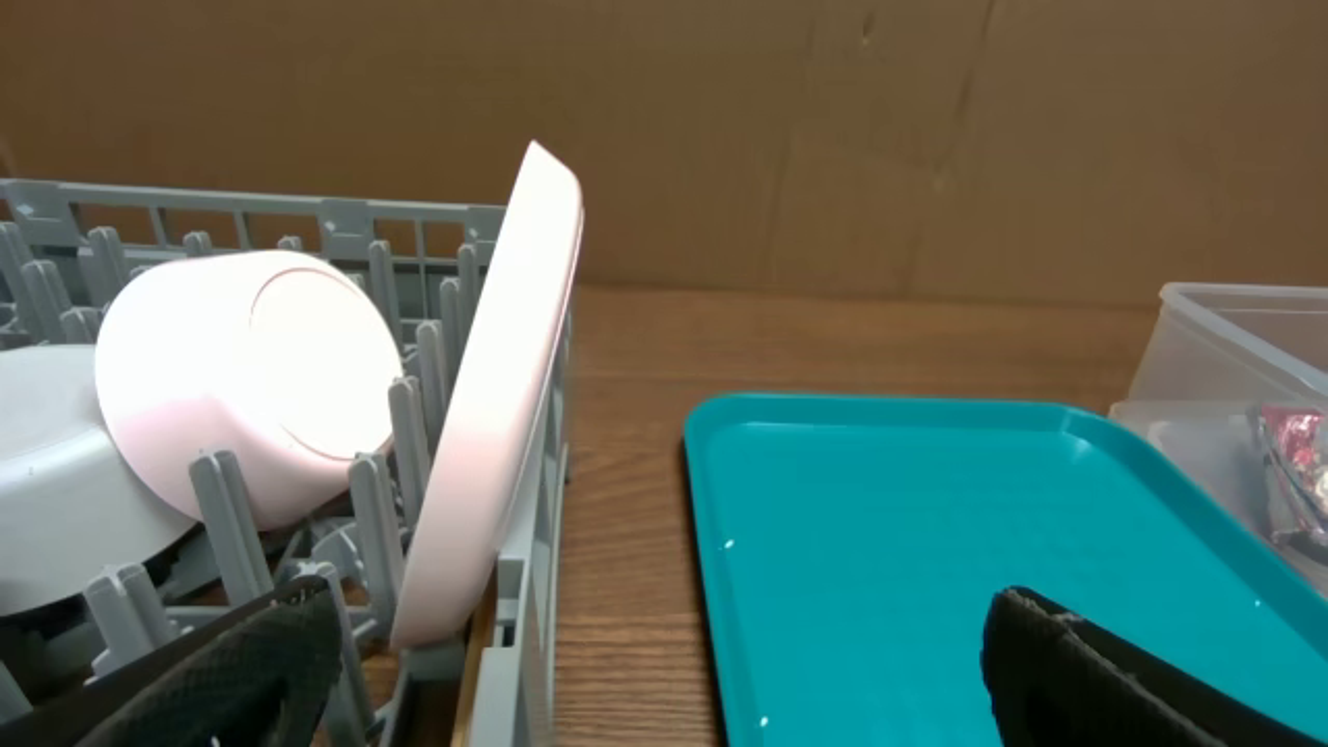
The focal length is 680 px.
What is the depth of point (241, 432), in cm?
23.0
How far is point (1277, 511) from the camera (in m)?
0.374
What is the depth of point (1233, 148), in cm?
60.6
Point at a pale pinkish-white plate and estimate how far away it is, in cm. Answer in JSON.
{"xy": [486, 438], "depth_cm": 17.1}
